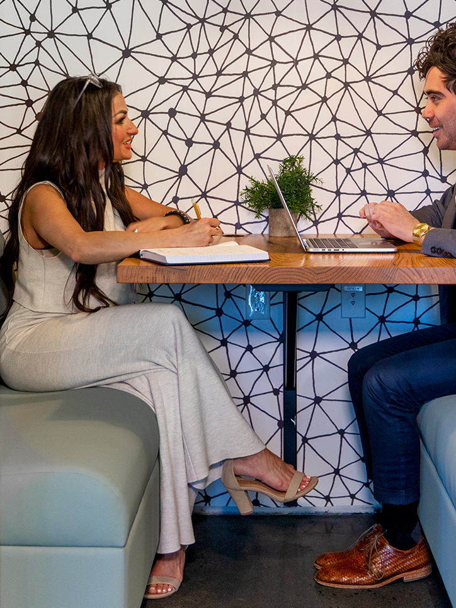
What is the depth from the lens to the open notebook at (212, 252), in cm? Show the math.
Edges: (139, 256), (265, 251)
Actual span across the view ≈ 29.5 cm
Apparent span = √((265 - 139)² + (256 - 251)²) = 126 px
Focal length ≈ 650 px
Depth = focal length · actual span / apparent span = 650 · 29.5 / 126 = 152.2 cm
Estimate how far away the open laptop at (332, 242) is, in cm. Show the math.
Edges: (268, 169), (397, 250)
Actual span across the view ≈ 42.4 cm
Apparent span = √((397 - 268)² + (250 - 169)²) = 152 px
Depth = focal length · actual span / apparent span = 650 · 42.4 / 152 = 181.3 cm
